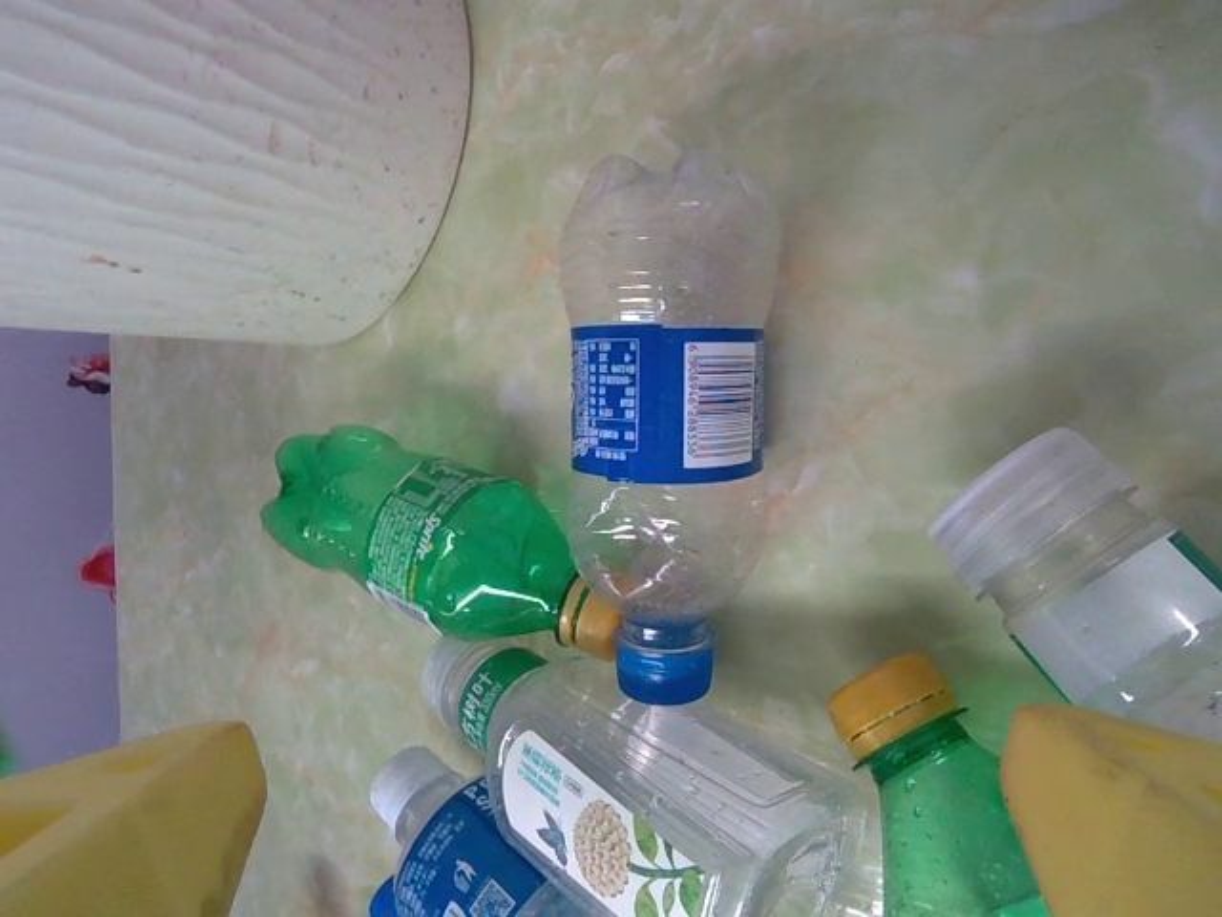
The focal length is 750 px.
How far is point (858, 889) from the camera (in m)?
0.217
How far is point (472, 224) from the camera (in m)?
0.327
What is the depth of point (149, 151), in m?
0.239
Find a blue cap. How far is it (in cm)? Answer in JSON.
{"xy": [665, 667], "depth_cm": 22.0}
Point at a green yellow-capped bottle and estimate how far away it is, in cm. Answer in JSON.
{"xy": [411, 535], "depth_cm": 25.9}
